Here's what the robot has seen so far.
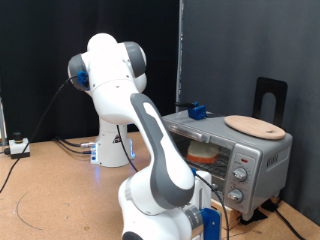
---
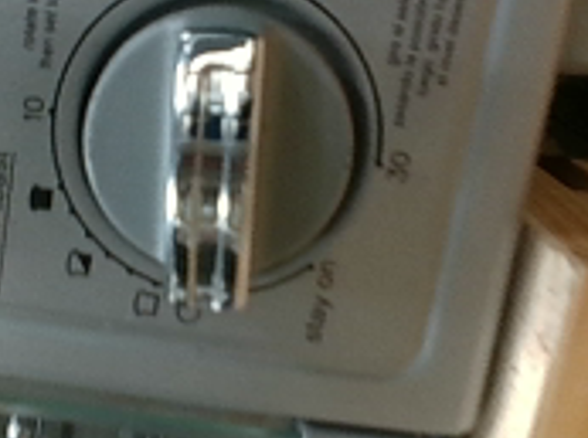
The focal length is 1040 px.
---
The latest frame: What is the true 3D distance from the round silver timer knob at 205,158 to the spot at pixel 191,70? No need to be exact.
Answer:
Roughly 10 millimetres.
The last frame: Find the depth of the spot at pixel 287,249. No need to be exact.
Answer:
Roughly 136 millimetres.
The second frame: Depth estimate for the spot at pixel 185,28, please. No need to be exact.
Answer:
Roughly 125 millimetres.
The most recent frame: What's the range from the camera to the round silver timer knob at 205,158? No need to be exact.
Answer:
Roughly 116 millimetres.
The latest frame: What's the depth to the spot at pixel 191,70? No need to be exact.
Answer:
Roughly 115 millimetres.
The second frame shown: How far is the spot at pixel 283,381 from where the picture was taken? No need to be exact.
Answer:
Roughly 147 millimetres.
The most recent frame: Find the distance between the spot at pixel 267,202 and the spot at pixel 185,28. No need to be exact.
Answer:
Roughly 24 millimetres.
